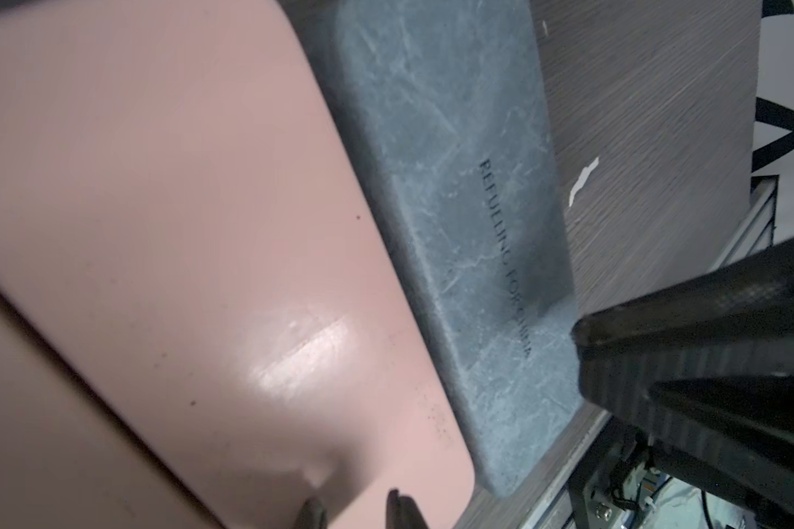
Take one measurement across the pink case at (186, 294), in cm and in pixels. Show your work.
Actual span ≈ 6.3 cm
Opposite edges: (89, 383), (343, 152)
Span in the image = √((343 - 89)² + (383 - 152)²) = 343 px
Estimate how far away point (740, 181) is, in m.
0.334
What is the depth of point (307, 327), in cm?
8.3
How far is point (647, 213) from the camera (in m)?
0.240
